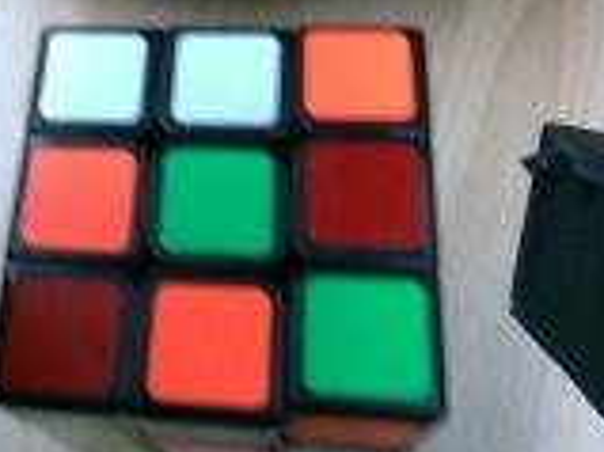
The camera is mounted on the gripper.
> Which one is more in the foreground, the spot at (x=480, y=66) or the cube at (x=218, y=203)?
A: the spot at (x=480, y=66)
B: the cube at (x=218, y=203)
B
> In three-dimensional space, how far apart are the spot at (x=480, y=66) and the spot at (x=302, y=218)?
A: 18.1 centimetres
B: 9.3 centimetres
B
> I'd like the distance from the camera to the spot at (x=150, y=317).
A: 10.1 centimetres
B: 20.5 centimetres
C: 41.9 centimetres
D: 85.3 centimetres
A
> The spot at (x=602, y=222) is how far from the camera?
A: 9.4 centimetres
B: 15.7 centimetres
A
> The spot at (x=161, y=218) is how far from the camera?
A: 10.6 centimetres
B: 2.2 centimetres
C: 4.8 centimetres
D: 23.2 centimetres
A
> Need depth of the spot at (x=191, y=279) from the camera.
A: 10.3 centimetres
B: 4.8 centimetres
A
